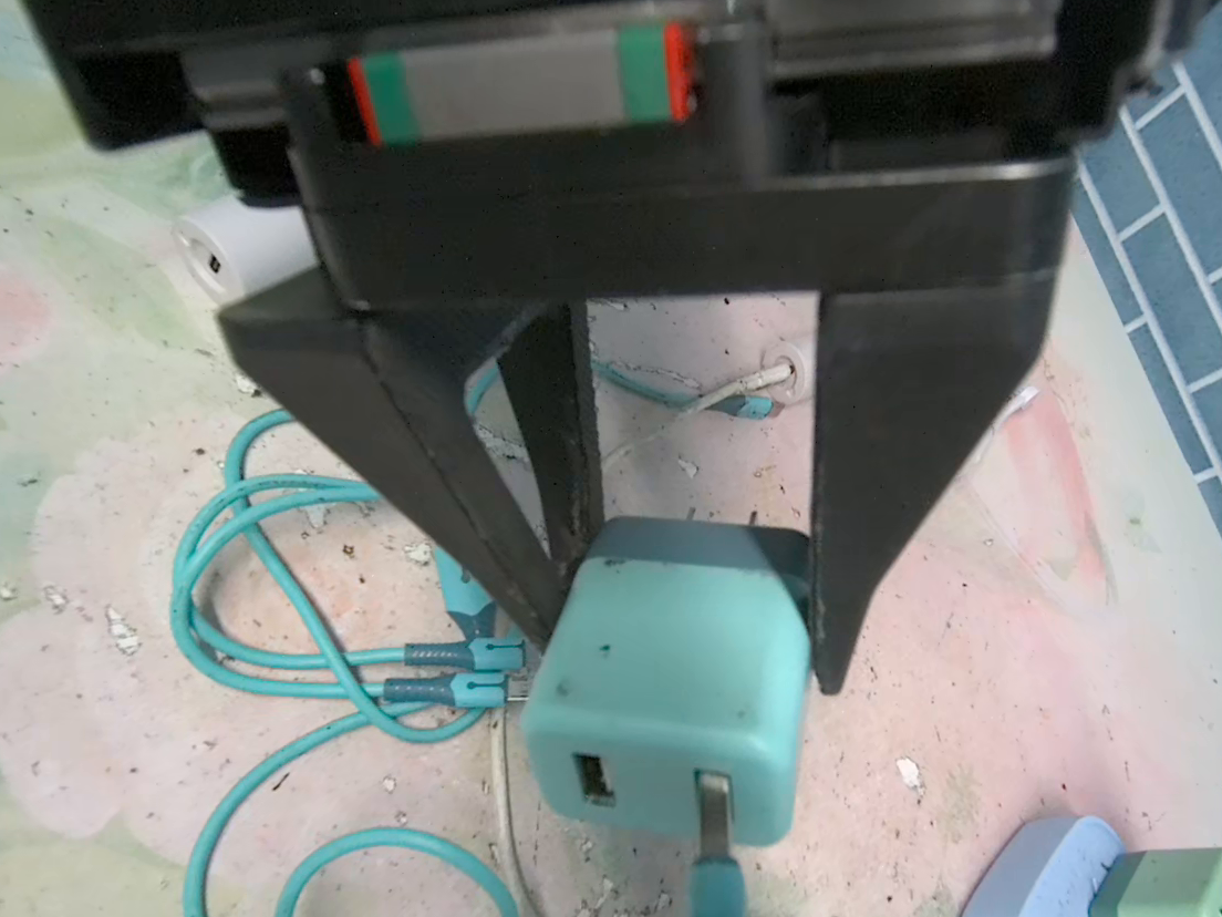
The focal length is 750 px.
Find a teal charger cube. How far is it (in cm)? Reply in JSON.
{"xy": [671, 682], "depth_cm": 11.0}
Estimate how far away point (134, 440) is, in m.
0.193
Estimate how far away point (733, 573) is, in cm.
12.3
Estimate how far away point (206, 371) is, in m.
0.208
